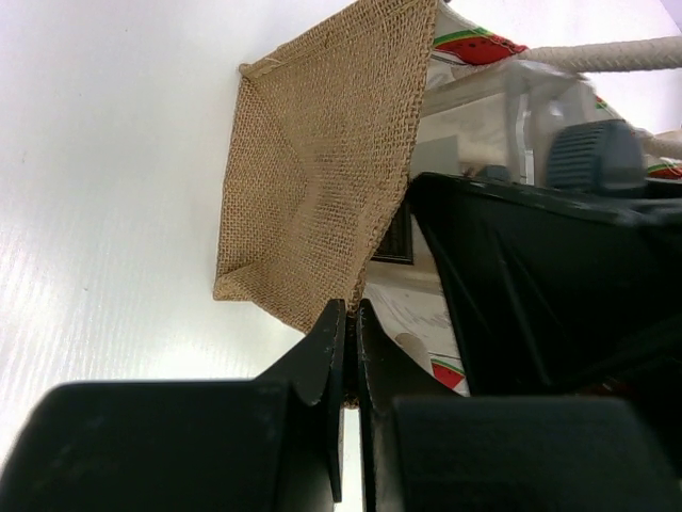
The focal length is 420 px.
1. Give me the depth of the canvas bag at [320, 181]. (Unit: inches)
6.8
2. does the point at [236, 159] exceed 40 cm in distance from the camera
no
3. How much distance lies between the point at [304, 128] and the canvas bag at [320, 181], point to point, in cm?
3.3
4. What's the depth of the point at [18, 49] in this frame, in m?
0.187
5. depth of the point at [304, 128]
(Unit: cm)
18.9
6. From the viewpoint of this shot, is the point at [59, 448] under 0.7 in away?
no
